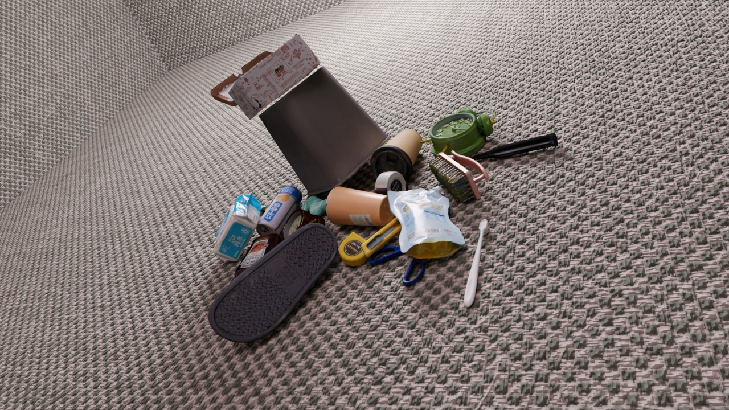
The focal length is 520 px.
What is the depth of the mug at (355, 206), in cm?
102.6
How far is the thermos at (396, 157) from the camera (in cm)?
112.3
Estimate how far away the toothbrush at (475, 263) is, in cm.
81.8
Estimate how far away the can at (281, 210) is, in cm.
117.2
